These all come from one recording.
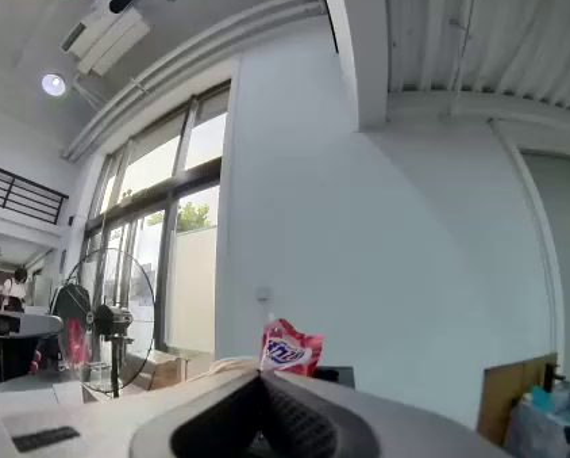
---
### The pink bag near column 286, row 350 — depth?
0.55 m

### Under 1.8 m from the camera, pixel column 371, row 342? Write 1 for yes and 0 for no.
1

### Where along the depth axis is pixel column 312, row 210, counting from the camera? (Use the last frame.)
1.38 m

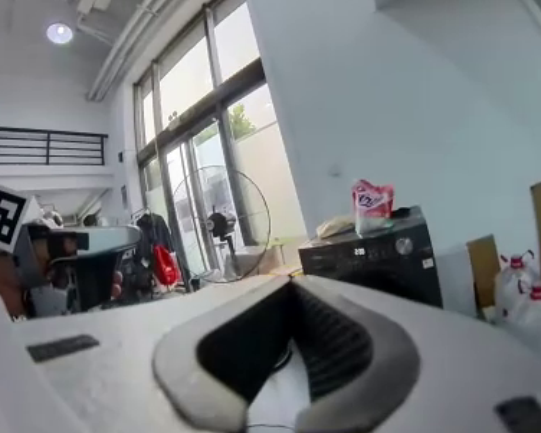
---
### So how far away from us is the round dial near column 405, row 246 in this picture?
0.76 m

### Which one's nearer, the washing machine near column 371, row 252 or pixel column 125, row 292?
the washing machine near column 371, row 252

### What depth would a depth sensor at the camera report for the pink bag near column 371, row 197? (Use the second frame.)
0.96 m

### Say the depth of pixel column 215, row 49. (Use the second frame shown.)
2.52 m

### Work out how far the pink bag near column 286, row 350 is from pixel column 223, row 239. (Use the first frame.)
1.11 m

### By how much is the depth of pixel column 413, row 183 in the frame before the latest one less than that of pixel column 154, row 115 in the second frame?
2.31 m

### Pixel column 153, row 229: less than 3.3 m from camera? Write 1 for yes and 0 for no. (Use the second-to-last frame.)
1

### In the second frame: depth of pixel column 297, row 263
1.89 m

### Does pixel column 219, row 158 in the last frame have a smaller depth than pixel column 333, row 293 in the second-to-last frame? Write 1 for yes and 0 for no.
0

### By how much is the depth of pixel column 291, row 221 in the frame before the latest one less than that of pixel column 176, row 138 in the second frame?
1.88 m

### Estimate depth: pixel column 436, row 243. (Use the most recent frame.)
1.31 m

